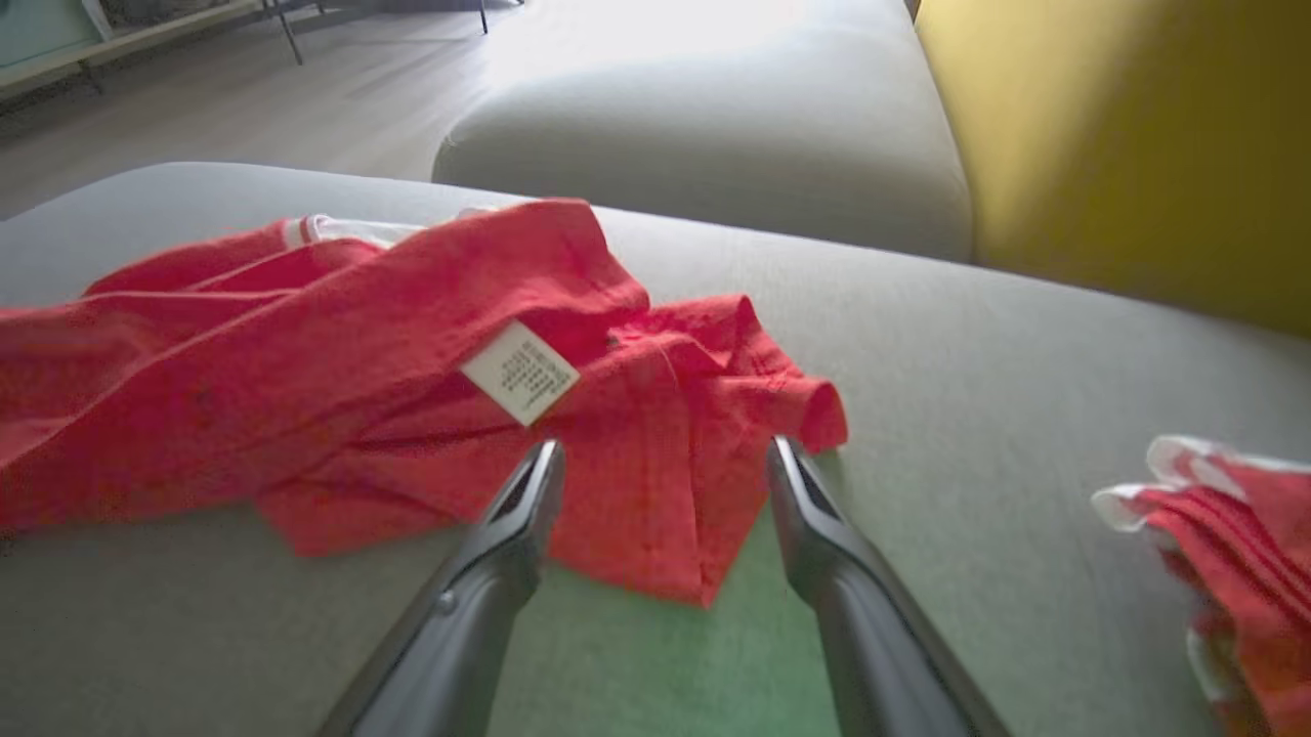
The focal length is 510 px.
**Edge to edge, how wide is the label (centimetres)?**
2.8cm

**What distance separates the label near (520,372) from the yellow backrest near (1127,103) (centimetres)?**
48.5cm

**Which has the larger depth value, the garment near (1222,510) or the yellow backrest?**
The yellow backrest

